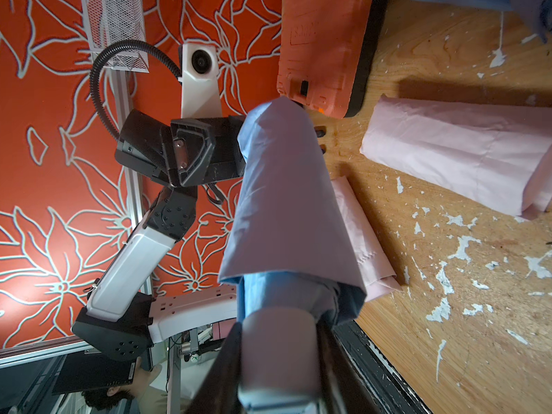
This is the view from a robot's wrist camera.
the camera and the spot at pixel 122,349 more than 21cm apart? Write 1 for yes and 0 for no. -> 1
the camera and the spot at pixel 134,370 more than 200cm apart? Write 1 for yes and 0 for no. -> 0
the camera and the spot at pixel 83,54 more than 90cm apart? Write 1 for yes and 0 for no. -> 0
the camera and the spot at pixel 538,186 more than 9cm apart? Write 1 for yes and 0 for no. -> 1
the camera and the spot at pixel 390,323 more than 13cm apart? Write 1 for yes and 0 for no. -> 1
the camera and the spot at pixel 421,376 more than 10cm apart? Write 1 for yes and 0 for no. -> 1
